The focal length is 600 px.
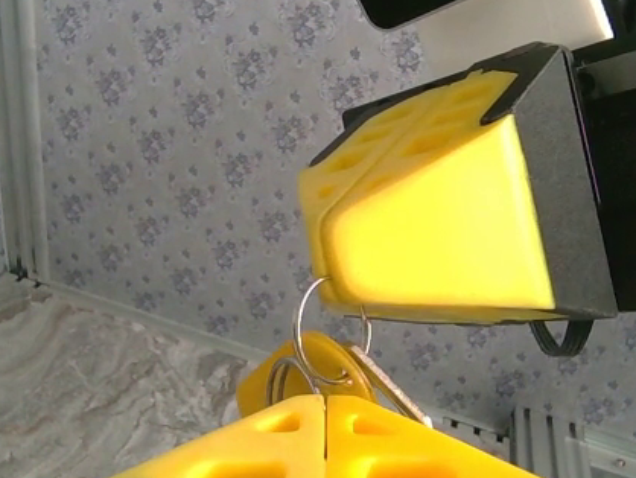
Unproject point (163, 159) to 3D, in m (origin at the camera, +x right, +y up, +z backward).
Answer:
(-0.198, 0.103, -0.762)

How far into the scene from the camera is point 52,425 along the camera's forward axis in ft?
2.161

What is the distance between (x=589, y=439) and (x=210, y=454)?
82.5 cm

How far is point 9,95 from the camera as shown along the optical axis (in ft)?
2.434

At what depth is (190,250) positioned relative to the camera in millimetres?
825

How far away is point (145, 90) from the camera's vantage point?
71.9cm

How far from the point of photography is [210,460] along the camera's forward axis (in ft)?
0.239

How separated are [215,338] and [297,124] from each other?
352 mm

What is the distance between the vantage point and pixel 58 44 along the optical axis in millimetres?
717

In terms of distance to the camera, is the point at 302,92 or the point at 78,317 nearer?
the point at 302,92

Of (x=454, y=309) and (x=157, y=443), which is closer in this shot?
(x=454, y=309)

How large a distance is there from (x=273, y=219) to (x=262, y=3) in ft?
0.872

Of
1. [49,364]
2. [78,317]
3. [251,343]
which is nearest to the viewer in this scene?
[49,364]

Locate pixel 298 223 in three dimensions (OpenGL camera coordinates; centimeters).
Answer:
(-2.4, 2.1, -75.9)

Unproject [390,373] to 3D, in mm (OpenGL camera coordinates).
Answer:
(100, -185, -838)

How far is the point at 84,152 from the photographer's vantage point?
0.787m

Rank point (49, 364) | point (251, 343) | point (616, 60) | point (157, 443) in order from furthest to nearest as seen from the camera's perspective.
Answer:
point (251, 343), point (49, 364), point (157, 443), point (616, 60)

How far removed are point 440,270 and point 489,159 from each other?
20 mm

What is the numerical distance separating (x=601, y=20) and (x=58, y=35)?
2.311 feet

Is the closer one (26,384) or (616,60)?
(616,60)

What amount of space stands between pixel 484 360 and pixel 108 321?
1.639 ft

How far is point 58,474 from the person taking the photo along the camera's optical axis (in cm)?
61.3

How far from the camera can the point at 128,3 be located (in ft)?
2.192
